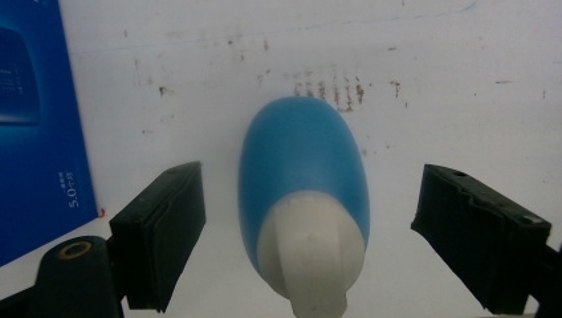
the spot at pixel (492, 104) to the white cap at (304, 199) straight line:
26.3 centimetres
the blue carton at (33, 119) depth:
21.6 centimetres
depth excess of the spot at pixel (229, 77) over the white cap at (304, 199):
16.8 centimetres
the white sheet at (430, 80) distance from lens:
26.1 centimetres
